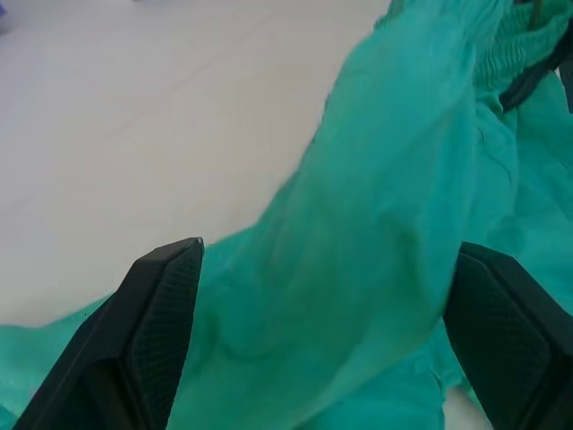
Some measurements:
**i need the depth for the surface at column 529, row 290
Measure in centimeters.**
About 6.8 cm.

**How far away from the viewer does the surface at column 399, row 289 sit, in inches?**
About 3.2 in.

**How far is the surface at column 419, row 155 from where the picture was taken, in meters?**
About 0.081 m.

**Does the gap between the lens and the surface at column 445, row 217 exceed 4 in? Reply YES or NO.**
NO.

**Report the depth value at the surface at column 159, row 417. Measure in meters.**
About 0.069 m.

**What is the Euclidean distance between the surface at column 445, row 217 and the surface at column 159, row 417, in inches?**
About 2.9 in.

